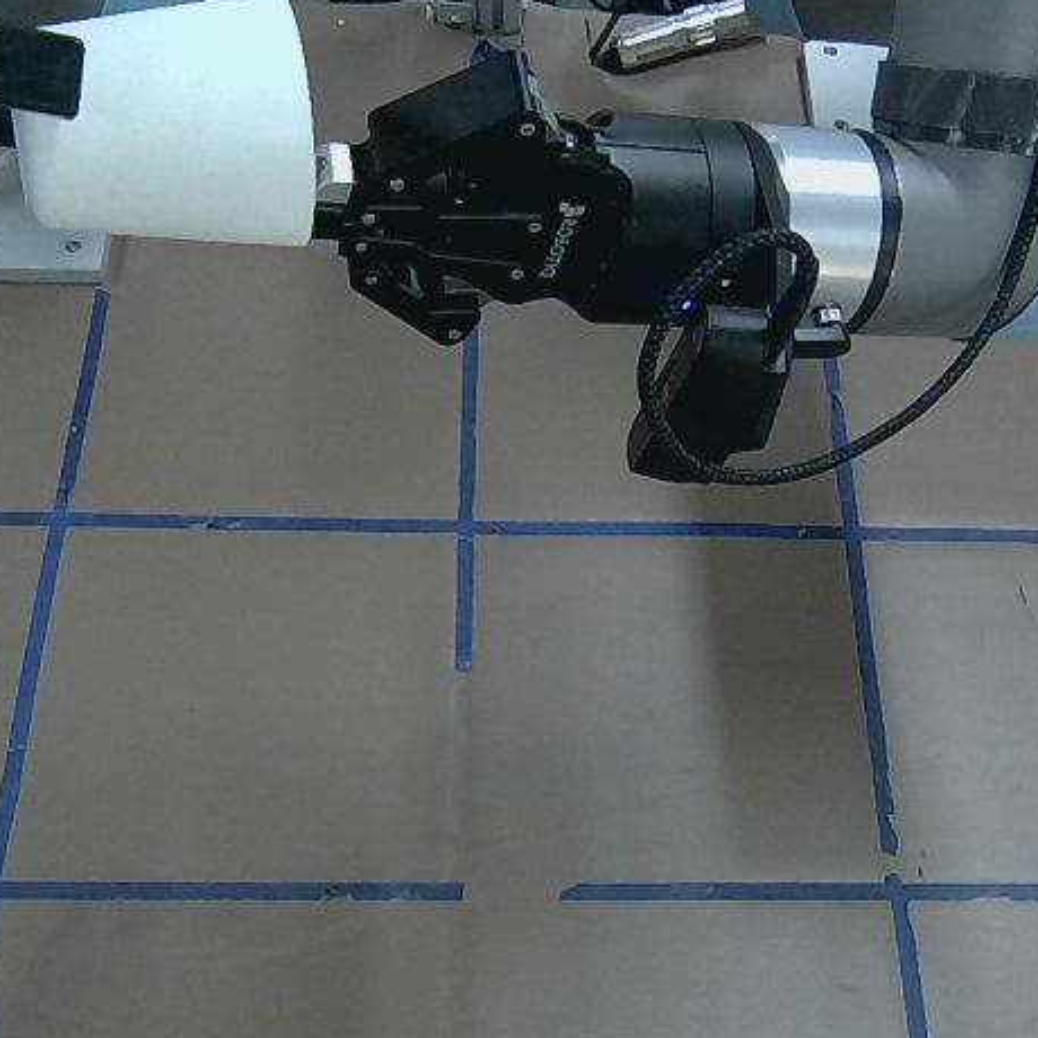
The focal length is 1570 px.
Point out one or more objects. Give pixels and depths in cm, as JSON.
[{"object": "silver cylinder connector", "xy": [705, 25], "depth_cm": 118.5}]
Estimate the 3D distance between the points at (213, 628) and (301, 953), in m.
0.21
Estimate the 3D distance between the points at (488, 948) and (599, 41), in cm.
70.3
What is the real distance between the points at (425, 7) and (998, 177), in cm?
73.1
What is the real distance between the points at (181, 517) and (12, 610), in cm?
11.4
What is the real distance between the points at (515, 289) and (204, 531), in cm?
42.5
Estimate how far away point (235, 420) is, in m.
1.00
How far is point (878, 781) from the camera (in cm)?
90.0
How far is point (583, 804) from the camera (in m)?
0.88
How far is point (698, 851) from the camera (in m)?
0.87
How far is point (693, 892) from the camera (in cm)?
85.8
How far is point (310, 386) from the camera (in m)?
1.02
